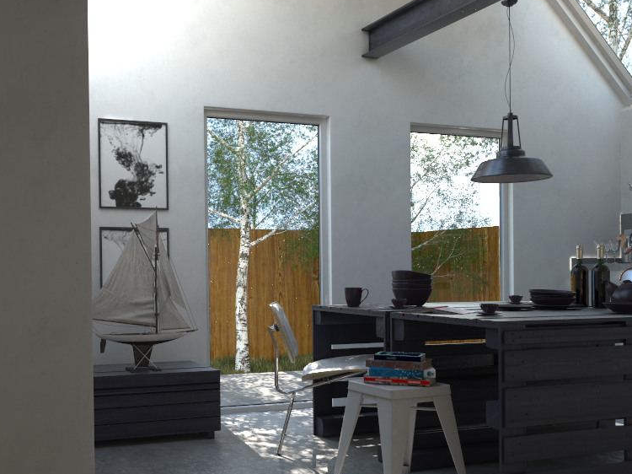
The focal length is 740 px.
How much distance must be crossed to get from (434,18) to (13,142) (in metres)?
3.18

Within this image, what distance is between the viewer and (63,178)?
2.81 metres

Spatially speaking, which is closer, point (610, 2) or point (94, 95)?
point (94, 95)

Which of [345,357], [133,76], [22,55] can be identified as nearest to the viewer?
[22,55]

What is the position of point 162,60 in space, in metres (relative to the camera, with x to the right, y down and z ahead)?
(-1.01, -1.18, 4.91)

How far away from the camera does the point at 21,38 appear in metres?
2.76

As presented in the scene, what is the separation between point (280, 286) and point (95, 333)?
141 centimetres

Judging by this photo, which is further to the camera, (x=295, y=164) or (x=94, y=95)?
(x=295, y=164)

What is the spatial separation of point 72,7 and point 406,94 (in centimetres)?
340

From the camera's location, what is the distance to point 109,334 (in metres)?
4.19

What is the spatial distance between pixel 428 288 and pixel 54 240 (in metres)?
2.33

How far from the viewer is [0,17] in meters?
2.73

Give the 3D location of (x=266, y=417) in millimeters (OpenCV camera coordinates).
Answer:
(-345, 1229, 4968)

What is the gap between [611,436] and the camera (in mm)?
3415

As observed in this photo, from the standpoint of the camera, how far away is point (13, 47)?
2746 mm

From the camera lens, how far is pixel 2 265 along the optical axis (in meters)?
2.68

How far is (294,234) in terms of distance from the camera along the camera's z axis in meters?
5.44

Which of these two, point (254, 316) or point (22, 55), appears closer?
point (22, 55)

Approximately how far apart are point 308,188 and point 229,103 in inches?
34.1

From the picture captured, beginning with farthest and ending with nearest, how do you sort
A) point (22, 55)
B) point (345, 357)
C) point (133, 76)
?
point (133, 76)
point (345, 357)
point (22, 55)

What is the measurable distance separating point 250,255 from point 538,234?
2540 mm

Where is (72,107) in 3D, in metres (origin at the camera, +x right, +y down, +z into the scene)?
(-0.96, -0.52, 2.85)

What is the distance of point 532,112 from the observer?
644cm
